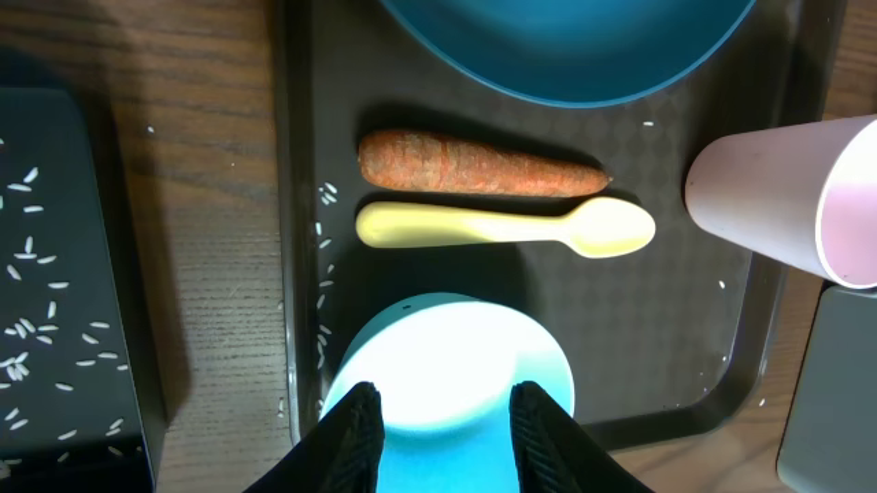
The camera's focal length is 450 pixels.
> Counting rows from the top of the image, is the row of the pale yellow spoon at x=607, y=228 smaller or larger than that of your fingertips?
smaller
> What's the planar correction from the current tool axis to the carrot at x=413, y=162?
12 millimeters to the left / 21 millimeters up
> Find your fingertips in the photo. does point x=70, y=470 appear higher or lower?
lower
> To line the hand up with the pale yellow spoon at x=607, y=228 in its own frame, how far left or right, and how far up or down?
90 millimeters to the right / 24 millimeters down
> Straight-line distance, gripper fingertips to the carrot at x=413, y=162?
117 millimeters
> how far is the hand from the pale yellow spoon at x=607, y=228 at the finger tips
176 millimeters
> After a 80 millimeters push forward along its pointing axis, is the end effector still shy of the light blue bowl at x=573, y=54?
yes
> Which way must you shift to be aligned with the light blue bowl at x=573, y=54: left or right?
right
